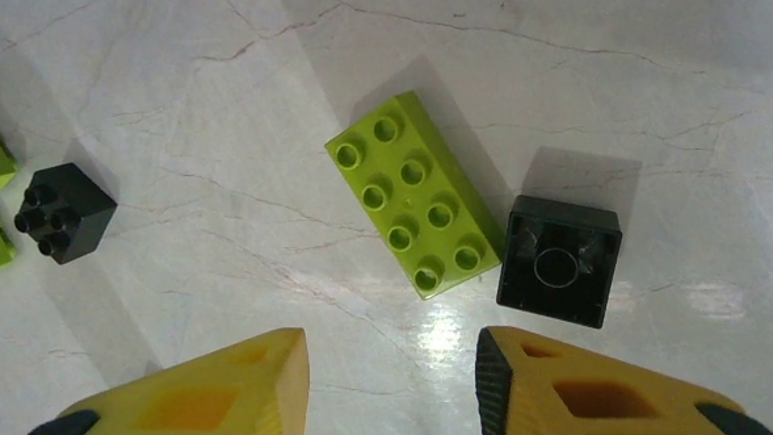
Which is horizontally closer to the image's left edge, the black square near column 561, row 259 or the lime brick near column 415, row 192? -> The lime brick
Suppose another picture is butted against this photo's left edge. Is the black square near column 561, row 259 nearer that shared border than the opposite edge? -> No
